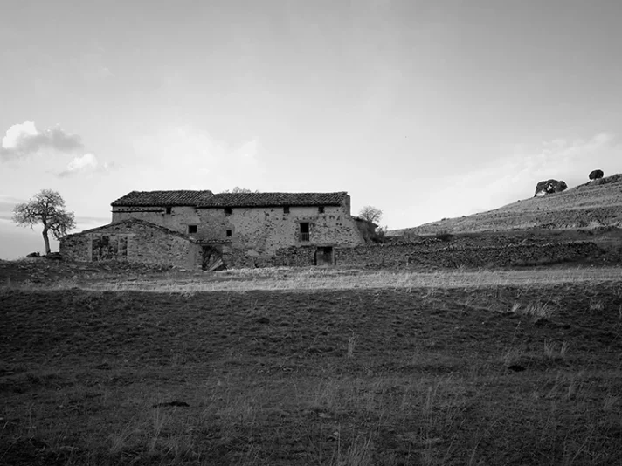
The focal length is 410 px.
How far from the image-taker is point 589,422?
588cm

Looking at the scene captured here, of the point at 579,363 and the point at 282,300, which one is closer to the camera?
the point at 579,363

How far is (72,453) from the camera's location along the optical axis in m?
4.77

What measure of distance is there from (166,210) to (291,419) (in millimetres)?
35131

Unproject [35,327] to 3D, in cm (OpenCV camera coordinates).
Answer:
(-757, 261, 1133)

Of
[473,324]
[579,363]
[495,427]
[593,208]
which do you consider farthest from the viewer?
[593,208]

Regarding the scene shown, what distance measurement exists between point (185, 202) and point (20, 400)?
1289 inches

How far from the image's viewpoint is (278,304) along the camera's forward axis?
13.5 metres

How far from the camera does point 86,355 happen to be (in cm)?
991

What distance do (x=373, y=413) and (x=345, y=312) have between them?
6.63m

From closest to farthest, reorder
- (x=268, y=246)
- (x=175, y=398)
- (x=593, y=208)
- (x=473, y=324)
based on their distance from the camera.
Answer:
1. (x=175, y=398)
2. (x=473, y=324)
3. (x=268, y=246)
4. (x=593, y=208)

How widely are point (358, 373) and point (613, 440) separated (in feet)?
14.9

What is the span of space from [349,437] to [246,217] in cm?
3323

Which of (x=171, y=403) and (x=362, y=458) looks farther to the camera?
(x=171, y=403)

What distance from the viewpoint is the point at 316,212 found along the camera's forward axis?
122 ft

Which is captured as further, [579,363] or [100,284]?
[100,284]

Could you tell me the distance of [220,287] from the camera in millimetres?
16734

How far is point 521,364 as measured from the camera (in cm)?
941

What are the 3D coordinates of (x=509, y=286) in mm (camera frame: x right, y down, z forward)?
(7449, 2018, 15461)

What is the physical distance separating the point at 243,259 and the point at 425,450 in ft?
102

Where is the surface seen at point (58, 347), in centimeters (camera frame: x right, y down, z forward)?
(-632, 287, 1030)

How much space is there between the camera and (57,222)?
45405 mm

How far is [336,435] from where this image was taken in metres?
5.48
